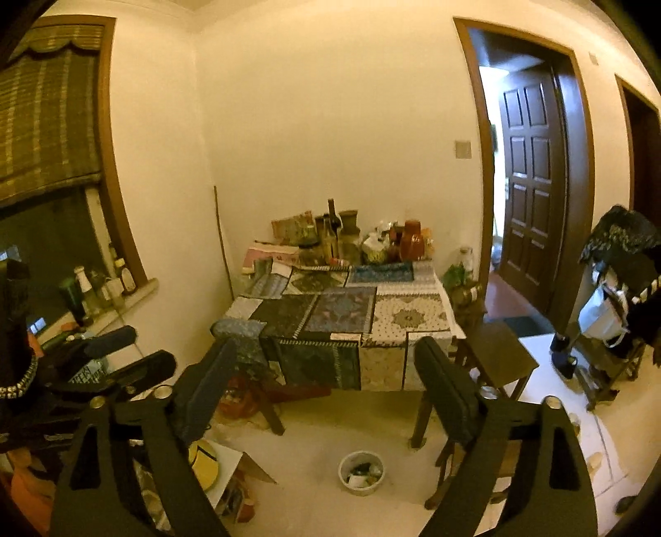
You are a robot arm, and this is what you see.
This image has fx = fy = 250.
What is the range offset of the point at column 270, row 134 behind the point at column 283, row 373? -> approx. 0.377 m
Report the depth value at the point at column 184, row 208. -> approx. 1.145 m
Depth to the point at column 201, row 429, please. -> approx. 0.077 m
